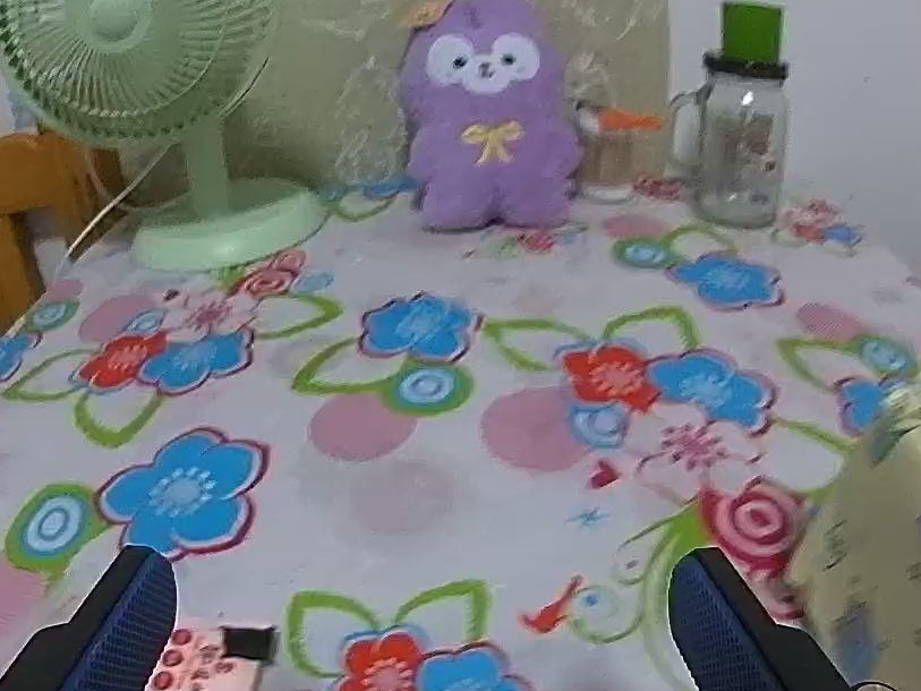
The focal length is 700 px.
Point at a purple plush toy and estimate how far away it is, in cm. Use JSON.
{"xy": [497, 151], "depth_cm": 51.6}
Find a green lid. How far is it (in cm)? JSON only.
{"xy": [750, 27], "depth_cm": 44.8}
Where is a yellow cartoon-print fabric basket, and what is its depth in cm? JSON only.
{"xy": [907, 580], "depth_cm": 15.1}
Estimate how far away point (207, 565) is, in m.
0.27
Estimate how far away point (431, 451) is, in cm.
32.4
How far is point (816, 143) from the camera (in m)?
0.62
